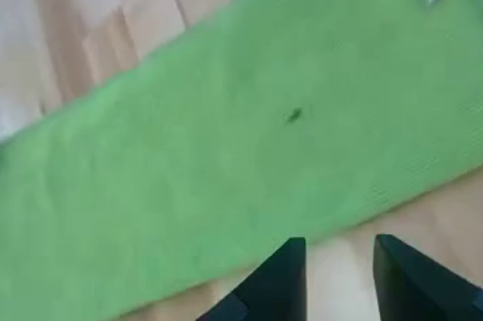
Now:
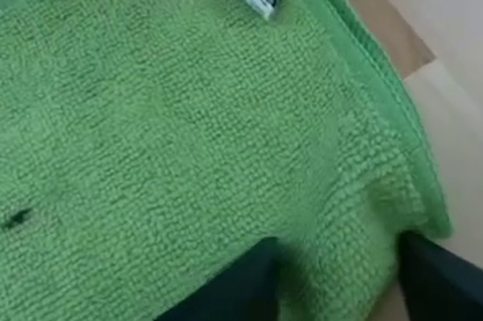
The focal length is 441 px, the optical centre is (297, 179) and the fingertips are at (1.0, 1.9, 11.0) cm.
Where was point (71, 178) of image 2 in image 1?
[326, 93]
